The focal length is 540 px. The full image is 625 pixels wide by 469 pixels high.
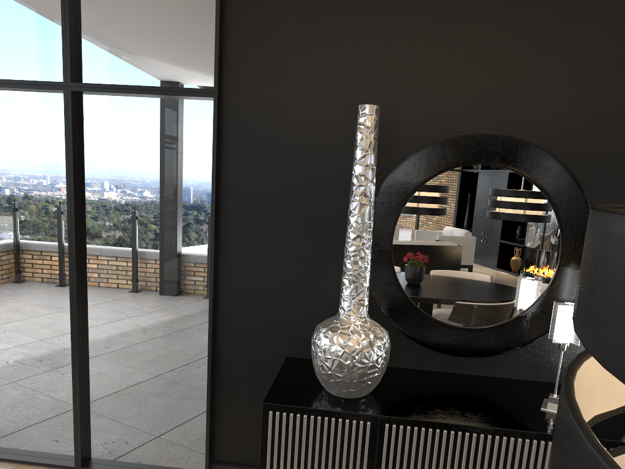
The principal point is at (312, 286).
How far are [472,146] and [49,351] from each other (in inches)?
95.1

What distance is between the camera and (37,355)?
116 inches

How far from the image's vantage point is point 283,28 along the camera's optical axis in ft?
8.14

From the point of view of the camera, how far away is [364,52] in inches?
96.8

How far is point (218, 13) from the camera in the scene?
8.02ft

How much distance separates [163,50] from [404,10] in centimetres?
113

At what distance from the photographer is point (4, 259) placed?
9.35 feet

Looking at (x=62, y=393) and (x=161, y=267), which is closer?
(x=161, y=267)

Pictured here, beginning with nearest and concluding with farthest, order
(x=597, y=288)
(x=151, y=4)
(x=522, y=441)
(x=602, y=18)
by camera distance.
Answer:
(x=597, y=288) → (x=522, y=441) → (x=602, y=18) → (x=151, y=4)

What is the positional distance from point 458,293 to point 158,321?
153 centimetres

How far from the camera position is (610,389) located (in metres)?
0.41

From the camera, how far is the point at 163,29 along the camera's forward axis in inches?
99.8

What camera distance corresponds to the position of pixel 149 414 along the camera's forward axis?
115 inches

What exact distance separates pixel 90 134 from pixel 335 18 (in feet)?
4.29

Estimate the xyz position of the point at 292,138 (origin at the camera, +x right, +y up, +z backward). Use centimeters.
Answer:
(-9, 70, -257)

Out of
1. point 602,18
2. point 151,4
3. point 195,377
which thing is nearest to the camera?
point 602,18

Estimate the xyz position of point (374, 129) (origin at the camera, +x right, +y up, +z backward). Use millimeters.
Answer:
(245, 619, -2133)

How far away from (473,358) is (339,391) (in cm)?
80

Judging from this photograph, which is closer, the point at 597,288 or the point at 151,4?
the point at 597,288

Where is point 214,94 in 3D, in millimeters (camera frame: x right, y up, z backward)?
(-457, 894, -2514)

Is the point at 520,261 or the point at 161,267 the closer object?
the point at 520,261

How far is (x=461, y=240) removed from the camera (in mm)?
2550

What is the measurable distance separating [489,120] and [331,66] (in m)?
0.76
